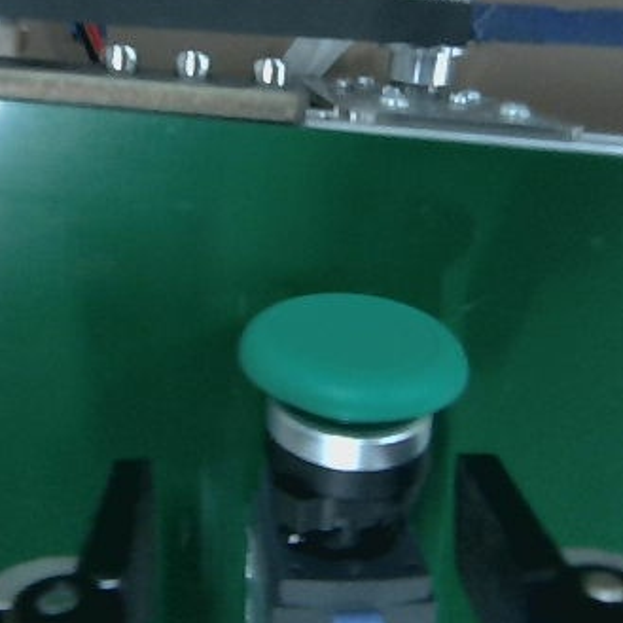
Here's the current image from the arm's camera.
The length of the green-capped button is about 0.040m.
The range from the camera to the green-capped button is 0.149m.
